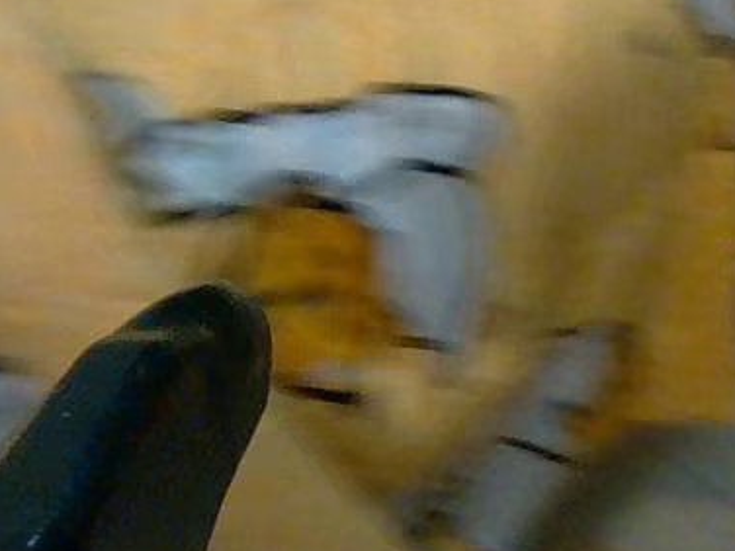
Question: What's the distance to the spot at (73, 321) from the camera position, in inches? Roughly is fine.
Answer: Its depth is about 11 inches.

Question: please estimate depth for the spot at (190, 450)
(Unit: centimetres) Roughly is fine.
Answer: About 8 centimetres.

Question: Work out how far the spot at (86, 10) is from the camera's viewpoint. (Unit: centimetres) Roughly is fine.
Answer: Around 38 centimetres.

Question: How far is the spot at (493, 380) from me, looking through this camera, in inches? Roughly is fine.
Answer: Approximately 17 inches.

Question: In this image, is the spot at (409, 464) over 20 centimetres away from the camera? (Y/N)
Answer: Y.

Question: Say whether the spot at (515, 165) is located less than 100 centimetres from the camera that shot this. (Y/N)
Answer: Y.

